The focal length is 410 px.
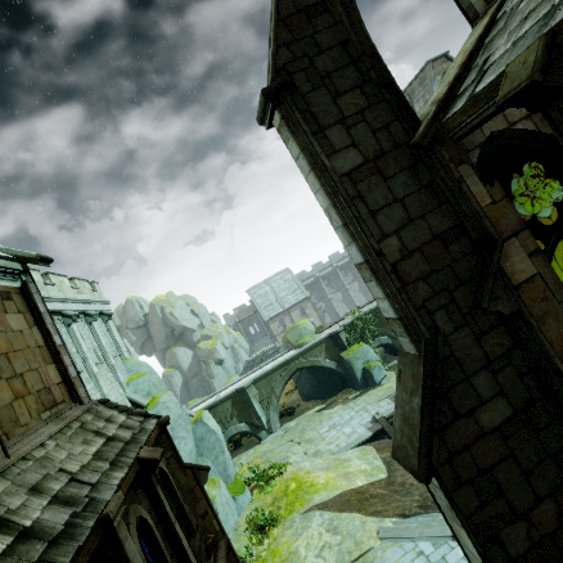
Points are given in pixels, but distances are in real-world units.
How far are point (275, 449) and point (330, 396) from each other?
718 centimetres

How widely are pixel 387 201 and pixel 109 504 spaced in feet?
21.7

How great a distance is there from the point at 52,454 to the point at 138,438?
2.47m

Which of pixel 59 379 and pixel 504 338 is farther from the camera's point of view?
pixel 59 379

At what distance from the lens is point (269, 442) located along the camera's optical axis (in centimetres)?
3520

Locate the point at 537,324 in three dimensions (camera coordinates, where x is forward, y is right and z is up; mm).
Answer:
(6870, 4109, -641)

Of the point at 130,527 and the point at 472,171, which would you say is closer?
the point at 472,171

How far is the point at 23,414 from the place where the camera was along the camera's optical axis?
327 inches

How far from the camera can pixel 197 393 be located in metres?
65.6

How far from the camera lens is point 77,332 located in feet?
66.9

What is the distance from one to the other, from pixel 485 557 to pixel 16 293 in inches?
433

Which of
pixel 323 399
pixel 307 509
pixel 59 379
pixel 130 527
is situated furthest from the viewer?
pixel 323 399

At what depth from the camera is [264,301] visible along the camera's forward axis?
70967mm

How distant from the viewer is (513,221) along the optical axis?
7014mm

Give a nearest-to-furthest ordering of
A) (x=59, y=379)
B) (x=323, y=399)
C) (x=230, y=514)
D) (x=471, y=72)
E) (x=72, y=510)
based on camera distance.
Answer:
(x=72, y=510) → (x=471, y=72) → (x=59, y=379) → (x=230, y=514) → (x=323, y=399)

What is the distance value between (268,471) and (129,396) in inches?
398

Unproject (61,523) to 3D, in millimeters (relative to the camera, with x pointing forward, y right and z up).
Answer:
(6035, -3066, -3313)

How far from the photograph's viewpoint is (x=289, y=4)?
691 centimetres

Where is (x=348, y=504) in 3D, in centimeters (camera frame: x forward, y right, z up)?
(2110, 319, -1044)

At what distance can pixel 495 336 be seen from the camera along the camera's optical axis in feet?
23.0

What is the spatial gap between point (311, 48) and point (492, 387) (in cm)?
646

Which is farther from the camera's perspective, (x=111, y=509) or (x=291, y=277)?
(x=291, y=277)

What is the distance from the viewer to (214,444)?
25485 mm
